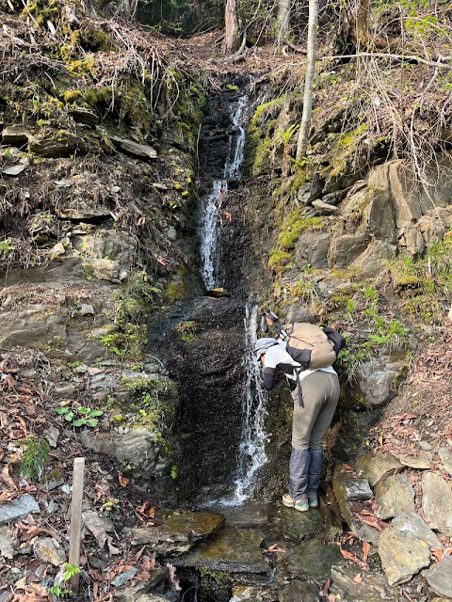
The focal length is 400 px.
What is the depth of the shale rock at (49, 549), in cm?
345.5
